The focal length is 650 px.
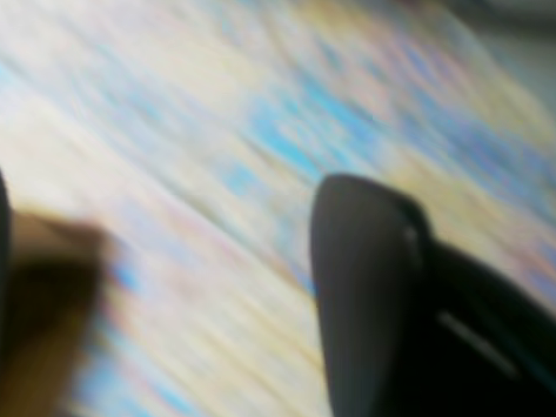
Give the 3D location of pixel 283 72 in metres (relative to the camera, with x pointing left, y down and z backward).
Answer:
(-0.001, -0.093, -0.461)

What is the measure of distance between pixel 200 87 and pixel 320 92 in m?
0.085

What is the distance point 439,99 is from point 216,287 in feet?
0.895

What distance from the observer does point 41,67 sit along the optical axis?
38.1 cm

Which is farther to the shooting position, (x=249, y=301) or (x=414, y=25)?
(x=414, y=25)

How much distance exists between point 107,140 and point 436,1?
0.412 m

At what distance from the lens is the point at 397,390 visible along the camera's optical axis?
0.287 ft

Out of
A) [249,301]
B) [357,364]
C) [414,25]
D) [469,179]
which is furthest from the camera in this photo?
[414,25]

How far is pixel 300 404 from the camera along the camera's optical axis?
0.830 ft

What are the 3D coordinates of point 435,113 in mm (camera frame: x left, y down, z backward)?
(-103, -64, -477)

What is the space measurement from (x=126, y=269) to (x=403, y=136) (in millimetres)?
229

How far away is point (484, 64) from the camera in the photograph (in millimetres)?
565

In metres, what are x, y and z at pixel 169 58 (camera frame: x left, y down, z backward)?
(0.073, -0.101, -0.432)

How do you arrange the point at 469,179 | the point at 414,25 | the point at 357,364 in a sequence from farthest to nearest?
the point at 414,25, the point at 469,179, the point at 357,364

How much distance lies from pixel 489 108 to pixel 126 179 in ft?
0.958

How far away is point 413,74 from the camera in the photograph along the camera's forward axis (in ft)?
1.682

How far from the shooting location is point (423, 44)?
22.10 inches

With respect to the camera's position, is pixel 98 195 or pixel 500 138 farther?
pixel 500 138

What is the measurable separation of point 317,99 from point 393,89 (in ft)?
0.219

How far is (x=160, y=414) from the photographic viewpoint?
230 millimetres

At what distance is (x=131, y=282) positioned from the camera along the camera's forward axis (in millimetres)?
270

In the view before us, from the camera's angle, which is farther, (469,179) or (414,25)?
(414,25)

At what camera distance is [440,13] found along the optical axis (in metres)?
0.624
